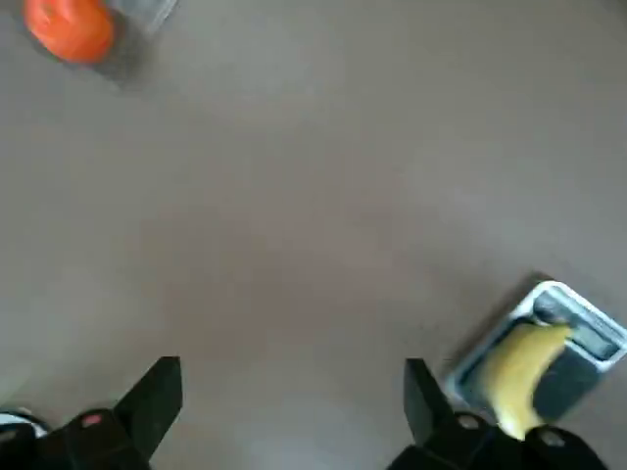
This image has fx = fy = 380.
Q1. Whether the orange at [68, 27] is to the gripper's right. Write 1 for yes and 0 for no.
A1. 0

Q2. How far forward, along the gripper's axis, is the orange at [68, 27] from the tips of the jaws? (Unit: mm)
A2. 244 mm

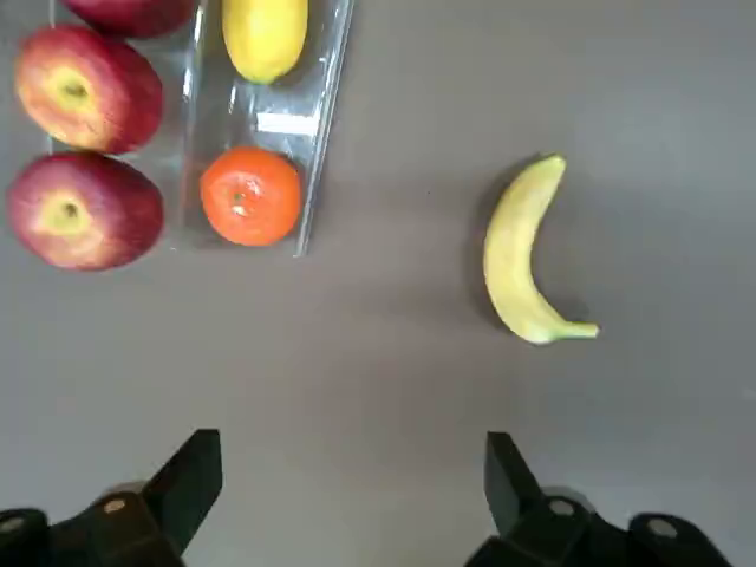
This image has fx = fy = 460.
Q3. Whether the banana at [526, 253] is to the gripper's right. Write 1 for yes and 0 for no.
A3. 1

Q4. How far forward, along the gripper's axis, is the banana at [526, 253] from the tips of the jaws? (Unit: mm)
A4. 253 mm

